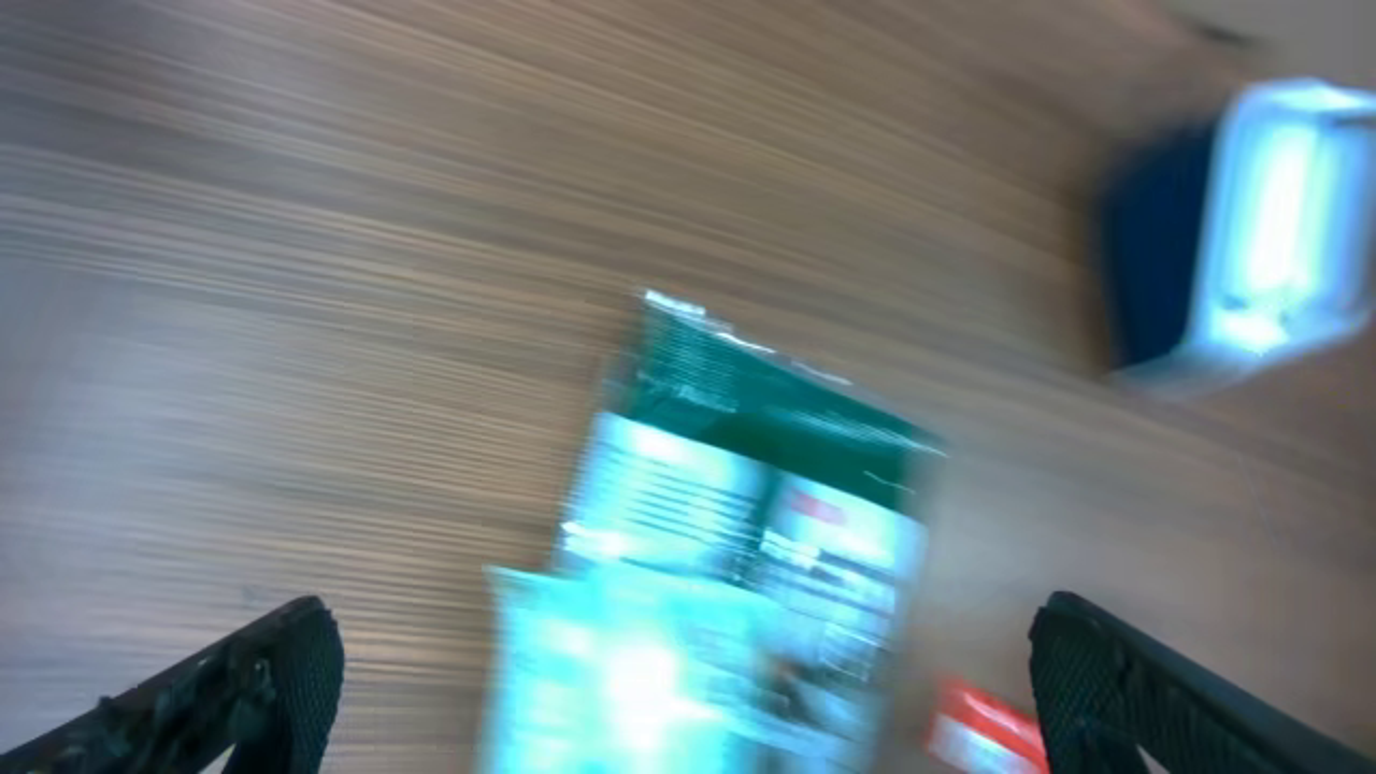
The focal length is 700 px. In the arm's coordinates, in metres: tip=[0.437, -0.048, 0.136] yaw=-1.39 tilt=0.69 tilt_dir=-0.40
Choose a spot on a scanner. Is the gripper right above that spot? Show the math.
Scanner: at (1273, 216)
Where the gripper would land: (503, 533)
Error right in the image ≈ 0.305 m
Error up in the image ≈ 0.129 m
Image right, in the arm's axes = (cos(yaw), sin(yaw)) = (cos(-1.39), sin(-1.39)) = (0.180, -0.984)
Image up, in the arm's axes = (-sin(yaw), cos(yaw)) = (0.984, 0.180)
Move = error right · image right + error up · image up = 0.305 · (0.180, -0.984) + 0.129 · (0.984, 0.180) = (0.182, -0.277) m
Target = tip + move = (0.437, -0.048) + (0.182, -0.277) = (0.619, -0.325) m
Distance to move = √(0.182² + (-0.277)²) = 0.331 m
Lined up (within 0.02 m)? 0.331 ≥ 0.02, so no
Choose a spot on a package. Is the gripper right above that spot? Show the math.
Package: at (732, 536)
Where the gripper would land: (503, 533)
Error right in the image ≈ 0.079 m
Error up in the image ≈ -0.003 m
Image right, in the arm's axes = (cos(yaw), sin(yaw)) = (cos(-1.39), sin(-1.39)) = (0.180, -0.984)
Image up, in the arm's axes = (-sin(yaw), cos(yaw)) = (0.984, 0.180)
Move = error right · image right + error up · image up = 0.079 · (0.180, -0.984) + (-0.003) · (0.984, 0.180) = (0.011, -0.078) m
Target = tip + move = (0.437, -0.048) + (0.011, -0.078) = (0.448, -0.126) m
Distance to move = √(0.011² + (-0.078)²) = 0.079 m
Lined up (within 0.02 m)? 0.079 ≥ 0.02, so no
